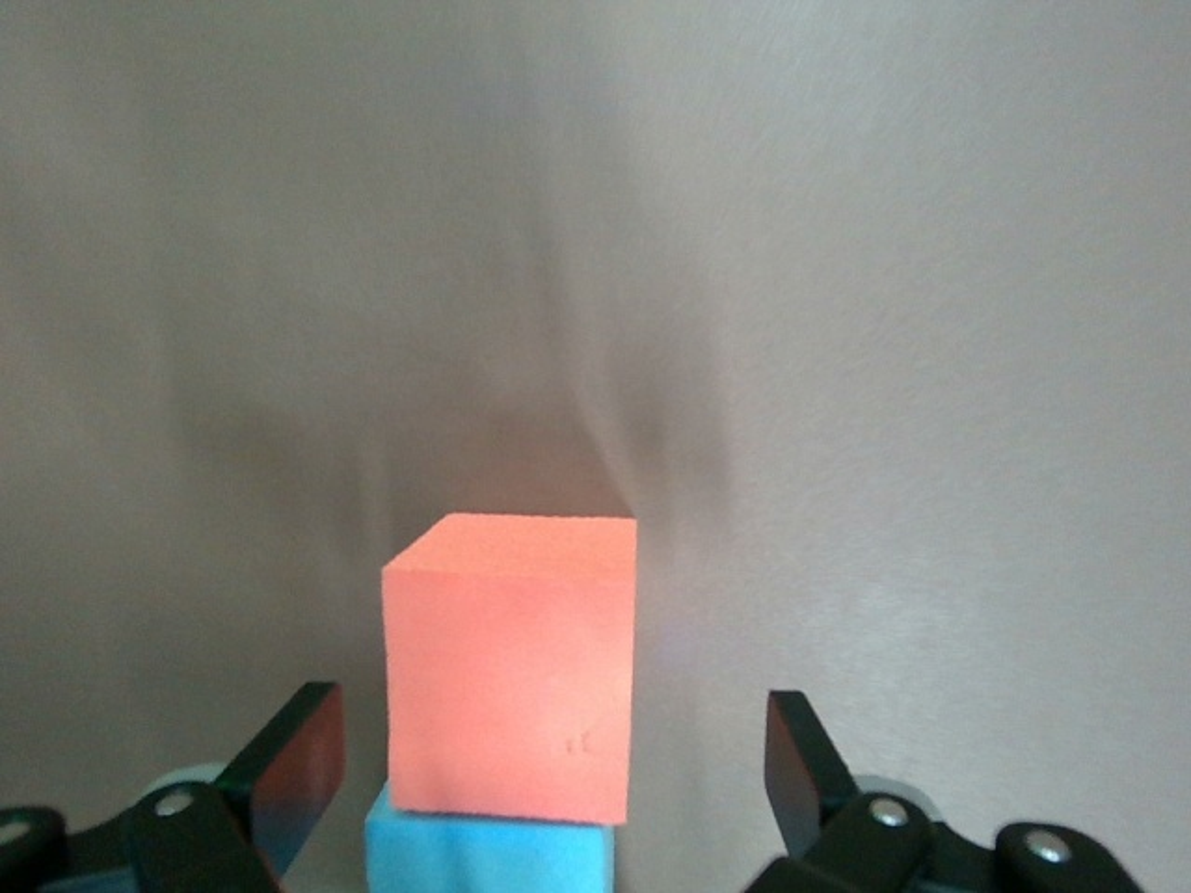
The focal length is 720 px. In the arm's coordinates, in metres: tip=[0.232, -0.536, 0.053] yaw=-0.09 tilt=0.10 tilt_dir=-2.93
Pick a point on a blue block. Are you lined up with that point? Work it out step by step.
Blue block: pixel (486, 849)
Going straight down, the gripper lands at: (556, 727)
Offset right in the picture ~ -0.018 m
Offset up in the picture ~ -0.033 m
Picture right, in the arm's axes = (cos(yaw), sin(yaw)) = (cos(-0.09), sin(-0.09)) = (0.996, -0.090)
Picture up, in the arm's axes = (-sin(yaw), cos(yaw)) = (0.090, 0.996)
Move = offset right * picture right + offset up * picture up = -0.018 * (0.996, -0.090) + (-0.033) * (0.090, 0.996) = (-0.021, -0.031) m
Goal = tip + move = (0.232, -0.536) + (-0.021, -0.031) = (0.211, -0.567) m
Distance to move = sqrt((-0.021)**2 + (-0.031)**2) = 0.037 m
Lined up (within 0.02 m)? 0.037 >= 0.02, so no
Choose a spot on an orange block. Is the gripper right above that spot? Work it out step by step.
Orange block: pixel (512, 670)
Going straight down, the gripper lands at: (556, 727)
Offset right in the picture ~ -0.009 m
Offset up in the picture ~ 0.013 m
Picture right, in the arm's axes = (cos(yaw), sin(yaw)) = (cos(-0.09), sin(-0.09)) = (0.996, -0.090)
Picture up, in the arm's axes = (-sin(yaw), cos(yaw)) = (0.090, 0.996)
Move = offset right * picture right + offset up * picture up = -0.009 * (0.996, -0.090) + 0.013 * (0.090, 0.996) = (-0.008, 0.014) m
Goal = tip + move = (0.232, -0.536) + (-0.008, 0.014) = (0.224, -0.522) m
Distance to move = sqrt((-0.008)**2 + 0.014**2) = 0.016 m
Lined up (within 0.02 m)? 0.016 < 0.02, so yes
